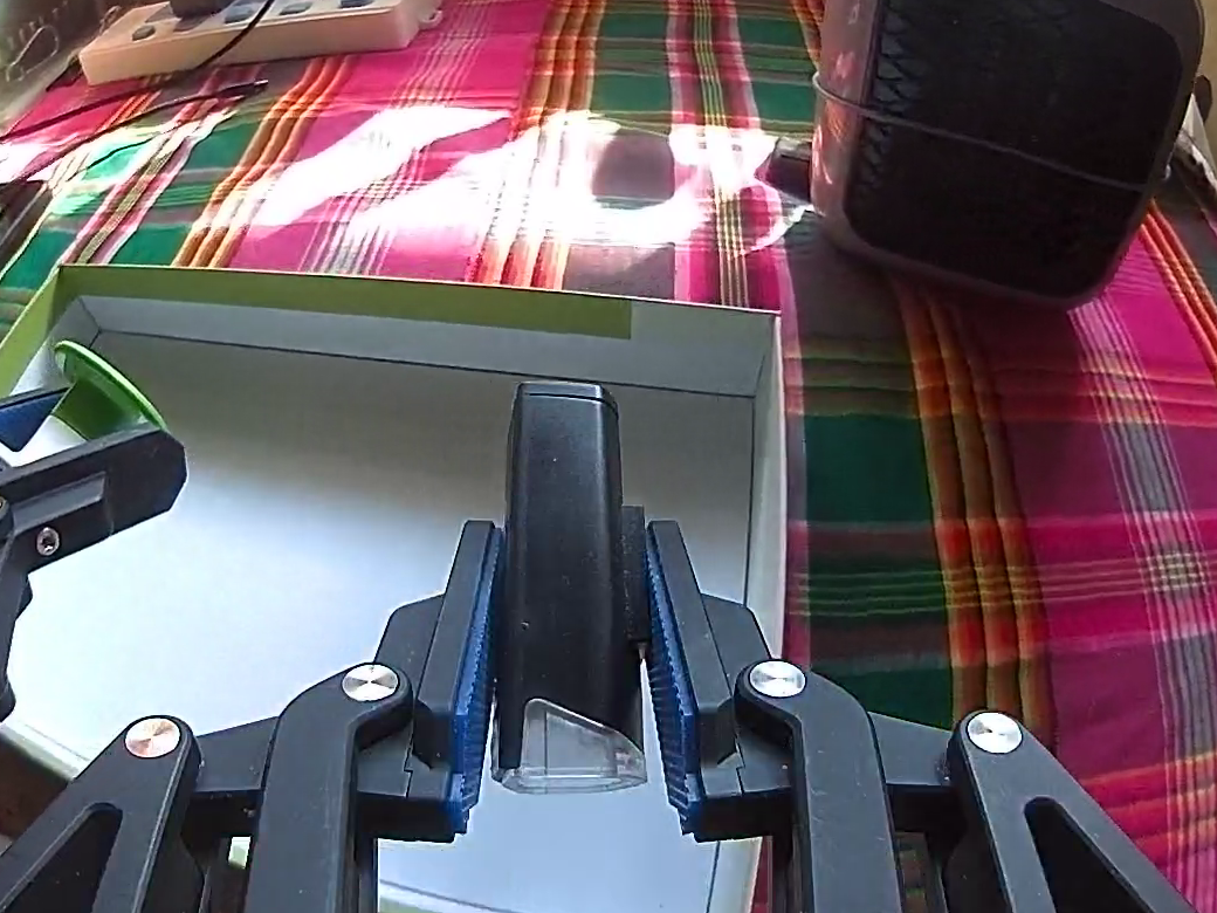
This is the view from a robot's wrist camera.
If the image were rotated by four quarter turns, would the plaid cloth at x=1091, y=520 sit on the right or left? Right
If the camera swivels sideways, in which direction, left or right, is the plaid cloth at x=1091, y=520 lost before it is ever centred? Left
